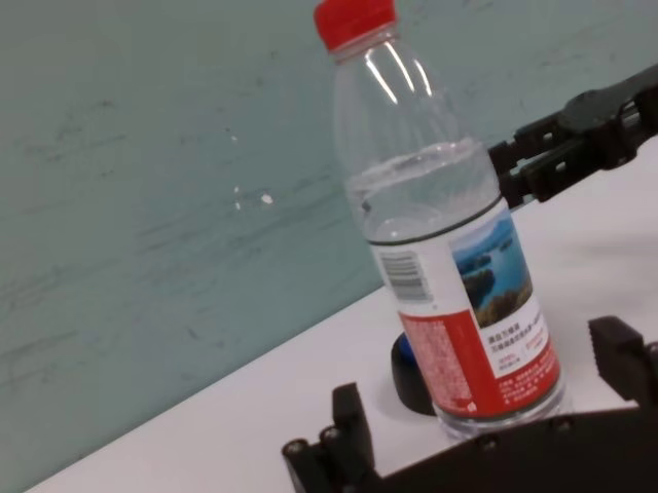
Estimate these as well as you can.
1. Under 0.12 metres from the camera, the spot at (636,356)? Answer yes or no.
no
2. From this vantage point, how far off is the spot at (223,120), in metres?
around 0.516 metres
